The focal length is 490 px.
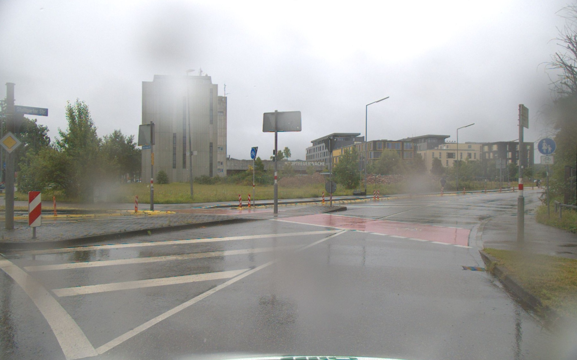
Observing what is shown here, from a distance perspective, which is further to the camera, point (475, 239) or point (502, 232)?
point (502, 232)

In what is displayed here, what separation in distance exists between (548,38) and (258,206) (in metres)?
25.2

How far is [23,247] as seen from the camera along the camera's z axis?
1049 centimetres

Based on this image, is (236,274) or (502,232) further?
(502,232)

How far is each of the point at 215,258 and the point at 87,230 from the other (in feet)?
11.2

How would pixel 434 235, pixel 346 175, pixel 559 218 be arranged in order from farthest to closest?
1. pixel 346 175
2. pixel 559 218
3. pixel 434 235

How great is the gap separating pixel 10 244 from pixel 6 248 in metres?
0.12

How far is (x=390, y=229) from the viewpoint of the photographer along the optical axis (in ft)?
52.1

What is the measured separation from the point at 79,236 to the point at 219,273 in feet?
15.6

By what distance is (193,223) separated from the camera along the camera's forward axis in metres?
14.9

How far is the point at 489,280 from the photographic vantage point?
802 centimetres

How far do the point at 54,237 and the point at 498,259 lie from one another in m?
9.44

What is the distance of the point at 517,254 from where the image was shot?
10.2 m

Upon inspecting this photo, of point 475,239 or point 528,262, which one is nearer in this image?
point 528,262

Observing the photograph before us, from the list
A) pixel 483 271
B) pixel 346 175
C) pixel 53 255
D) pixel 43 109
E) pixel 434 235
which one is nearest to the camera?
pixel 483 271

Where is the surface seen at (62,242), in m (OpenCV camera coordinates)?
(-5.19, 1.41, 10.90)

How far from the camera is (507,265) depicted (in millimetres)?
8697

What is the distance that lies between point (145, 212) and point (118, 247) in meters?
12.1

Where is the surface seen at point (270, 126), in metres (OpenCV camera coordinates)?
(-0.99, -2.08, 21.01)

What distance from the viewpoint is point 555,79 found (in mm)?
6851

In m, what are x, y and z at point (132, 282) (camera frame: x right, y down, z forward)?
(-2.41, 1.50, 7.27)

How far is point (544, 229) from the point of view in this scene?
15.3m

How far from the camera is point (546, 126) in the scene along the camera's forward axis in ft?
22.8
